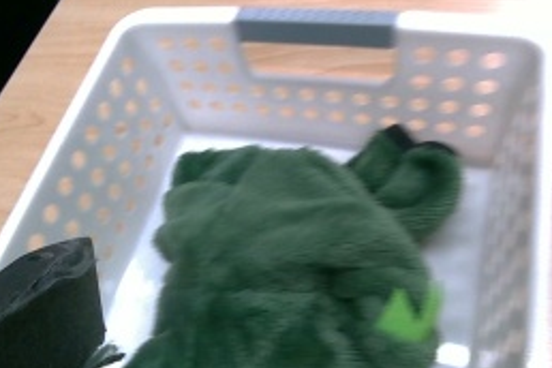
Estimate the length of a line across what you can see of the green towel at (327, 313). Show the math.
Real span: about 11.6 cm
Edge pixels: (163, 290), (432, 328)
Span in the image = sqrt((432 - 163)^2 + (328 - 290)^2) = 272 px
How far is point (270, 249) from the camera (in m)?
0.189
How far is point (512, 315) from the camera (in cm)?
16.1
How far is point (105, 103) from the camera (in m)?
0.239
